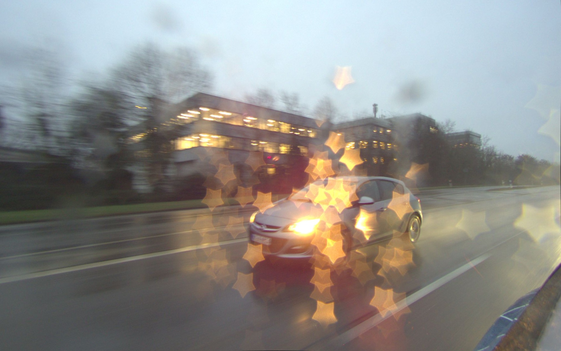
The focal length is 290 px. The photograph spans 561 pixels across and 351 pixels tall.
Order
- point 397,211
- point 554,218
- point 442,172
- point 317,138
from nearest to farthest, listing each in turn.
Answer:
1. point 397,211
2. point 554,218
3. point 317,138
4. point 442,172

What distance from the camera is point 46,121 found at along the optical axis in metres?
17.1

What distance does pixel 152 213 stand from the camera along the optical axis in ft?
37.2

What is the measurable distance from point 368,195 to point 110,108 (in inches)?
599

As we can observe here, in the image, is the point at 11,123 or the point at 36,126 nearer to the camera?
the point at 11,123

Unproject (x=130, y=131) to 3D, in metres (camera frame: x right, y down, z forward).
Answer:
(-9.19, -2.46, 18.21)

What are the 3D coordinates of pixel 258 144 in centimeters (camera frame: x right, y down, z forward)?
(-166, -240, 2670)

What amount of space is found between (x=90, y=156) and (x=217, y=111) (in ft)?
29.6

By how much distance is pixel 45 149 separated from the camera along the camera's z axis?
56.4ft

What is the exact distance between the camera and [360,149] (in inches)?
1270

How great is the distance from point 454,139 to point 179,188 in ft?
188

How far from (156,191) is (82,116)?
5.55 meters

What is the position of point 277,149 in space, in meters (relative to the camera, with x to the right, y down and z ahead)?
(0.04, -2.13, 28.03)

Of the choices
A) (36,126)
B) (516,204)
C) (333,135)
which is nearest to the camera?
(516,204)

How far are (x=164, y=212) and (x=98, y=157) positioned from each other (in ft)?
35.1

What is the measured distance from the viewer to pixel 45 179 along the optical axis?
17.2m

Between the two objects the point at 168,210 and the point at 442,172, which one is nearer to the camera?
the point at 168,210

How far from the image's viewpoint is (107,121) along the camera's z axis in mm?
16180

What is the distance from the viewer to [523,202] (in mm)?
15687

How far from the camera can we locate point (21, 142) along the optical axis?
16393mm

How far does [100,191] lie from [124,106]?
205 inches

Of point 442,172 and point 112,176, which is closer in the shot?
point 112,176

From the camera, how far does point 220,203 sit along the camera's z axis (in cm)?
1486
